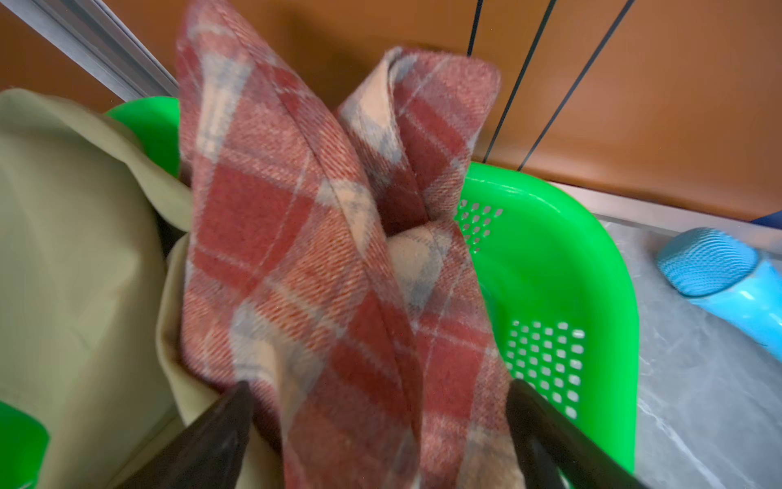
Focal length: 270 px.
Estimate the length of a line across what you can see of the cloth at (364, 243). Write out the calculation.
True size: about 13.5 cm
Edges: (189, 245), (464, 242)
Size in the image = sqrt((464 - 189)^2 + (245 - 242)^2) = 275 px
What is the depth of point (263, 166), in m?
0.119
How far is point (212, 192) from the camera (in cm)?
12.2
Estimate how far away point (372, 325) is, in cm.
9.9
